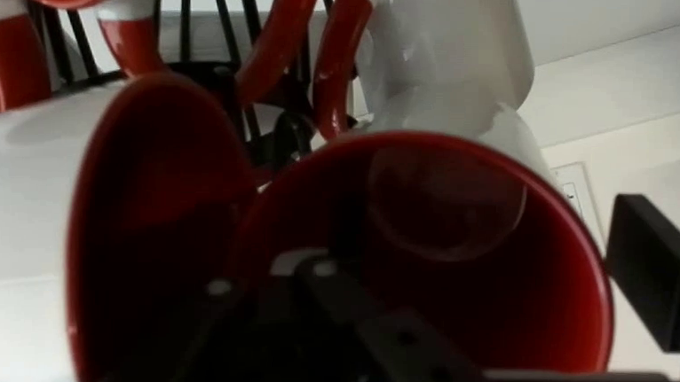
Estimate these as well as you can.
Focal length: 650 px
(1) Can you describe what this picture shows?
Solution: It is a close-up of white mugs with red insides and red handles around a black wire rack, with a white wall behind and dark gripper parts at the bottom.
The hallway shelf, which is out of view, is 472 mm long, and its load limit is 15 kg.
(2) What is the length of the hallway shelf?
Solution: 472 mm
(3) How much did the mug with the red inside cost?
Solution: I can't tell its price from the photo.
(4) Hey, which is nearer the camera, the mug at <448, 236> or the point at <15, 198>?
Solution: the point at <15, 198>
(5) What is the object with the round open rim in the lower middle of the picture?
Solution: It is a mug with a red inside.
